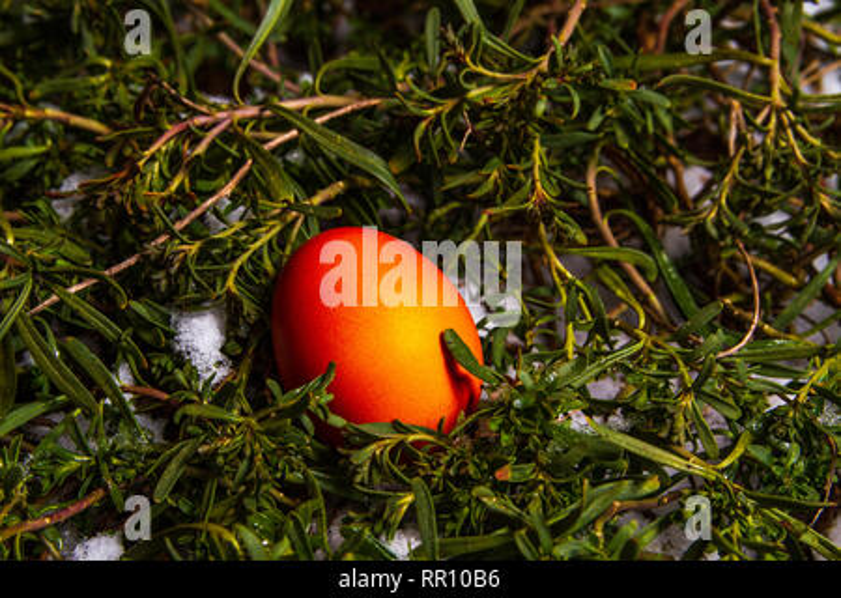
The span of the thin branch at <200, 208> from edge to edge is 0.002 m.
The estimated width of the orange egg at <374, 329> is 0.047 m.
